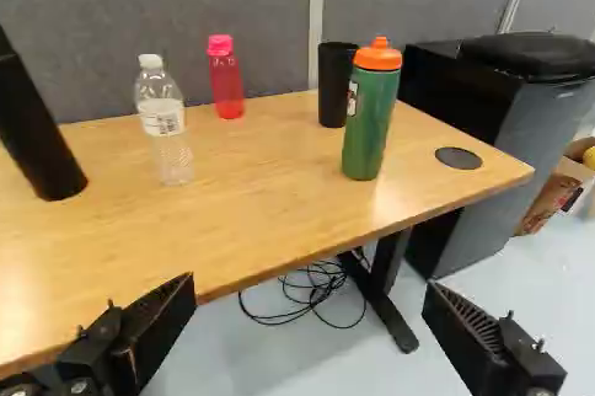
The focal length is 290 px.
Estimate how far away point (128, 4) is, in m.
0.629
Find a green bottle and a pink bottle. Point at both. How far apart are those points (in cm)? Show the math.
Green bottle: at (368, 119), depth ≈ 46.3 cm
Pink bottle: at (226, 81), depth ≈ 67.2 cm
Offset in the image plane ≈ 32.3 cm
Depth offset = 67.2 - 46.3 = 20.9 cm
Distance = sqrt(offset in the image plane^2 + depth offset^2) = sqrt(32.3^2 + 20.9^2) = 38.5 cm
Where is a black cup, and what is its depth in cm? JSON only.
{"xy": [336, 84], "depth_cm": 63.4}
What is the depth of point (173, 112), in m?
0.436
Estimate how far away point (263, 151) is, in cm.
61.0
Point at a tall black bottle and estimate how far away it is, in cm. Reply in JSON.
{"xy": [22, 114], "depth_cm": 37.8}
